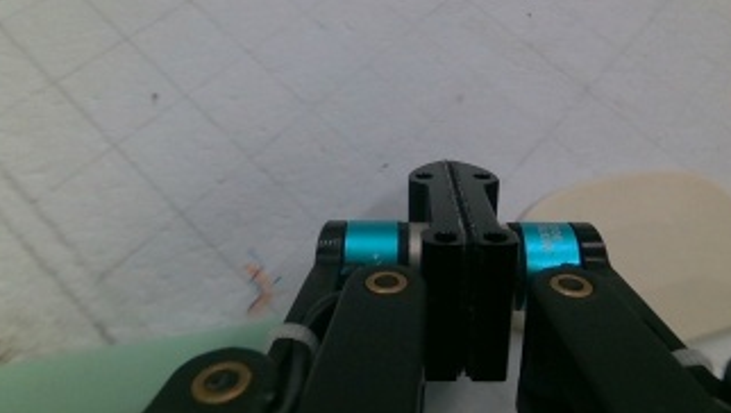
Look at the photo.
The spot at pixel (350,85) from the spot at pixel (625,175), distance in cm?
around 7.5 centimetres
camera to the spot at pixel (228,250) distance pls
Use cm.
around 10.9 centimetres
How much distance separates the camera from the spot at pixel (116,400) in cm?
around 9.7 centimetres
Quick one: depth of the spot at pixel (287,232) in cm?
around 11.2 centimetres
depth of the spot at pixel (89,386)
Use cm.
around 9.8 centimetres
